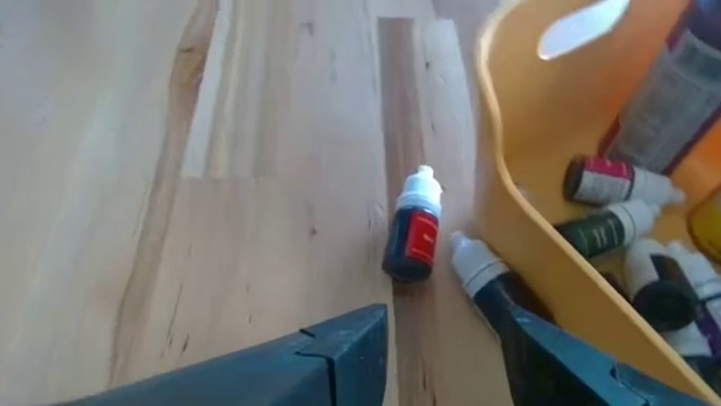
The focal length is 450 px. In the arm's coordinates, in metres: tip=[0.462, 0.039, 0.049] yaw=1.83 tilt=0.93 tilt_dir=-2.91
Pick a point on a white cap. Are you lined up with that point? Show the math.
White cap: at (422, 191)
Going straight down, the gripper lands at: (433, 383)
Error right in the image ≈ -0.004 m
Error up in the image ≈ 0.067 m
Image right, in the arm's axes = (cos(yaw), sin(yaw)) = (cos(1.83), sin(1.83)) = (-0.256, 0.967)
Image up, in the arm's axes = (-sin(yaw), cos(yaw)) = (-0.967, -0.256)
Move = error right × image right + error up × image up = -0.004 × (-0.256, 0.967) + 0.067 × (-0.967, -0.256) = (-0.064, -0.021) m
New position = tip + move = (0.462, 0.039) + (-0.064, -0.021) = (0.398, 0.018) m
Length of the move = √((-0.064)² + (-0.021)²) = 0.067 m
Lined up (within 0.02 m)? 0.067 ≥ 0.02, so no
